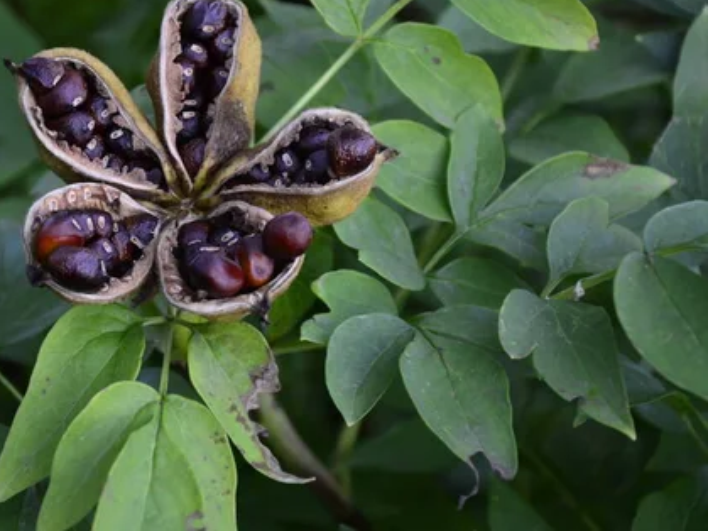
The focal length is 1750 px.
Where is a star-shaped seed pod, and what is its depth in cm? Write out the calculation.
Pixel: (185, 173)
Opposite edges: (43, 156), (374, 176)
Size in the image = √((374 - 43)² + (176 - 156)²) = 332 px
Actual size ≈ 7.2 cm
Depth = focal length × actual size / size in the image = 1750 × 7.2 / 332 = 38.0 cm
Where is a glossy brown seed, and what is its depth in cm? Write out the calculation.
Pixel: (76, 268)
Opposite edges: (46, 259), (107, 278)
Size in the image = √((107 - 46)² + (278 - 259)²) = 64 px
Actual size ≈ 1.3 cm
Depth = focal length × actual size / size in the image = 1750 × 1.3 / 64 = 35.5 cm
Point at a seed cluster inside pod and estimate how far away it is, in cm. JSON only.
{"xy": [203, 73], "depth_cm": 39.6}
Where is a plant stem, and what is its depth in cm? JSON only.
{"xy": [350, 53], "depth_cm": 40.1}
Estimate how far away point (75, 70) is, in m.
0.387
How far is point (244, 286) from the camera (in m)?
0.354
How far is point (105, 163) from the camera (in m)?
0.388
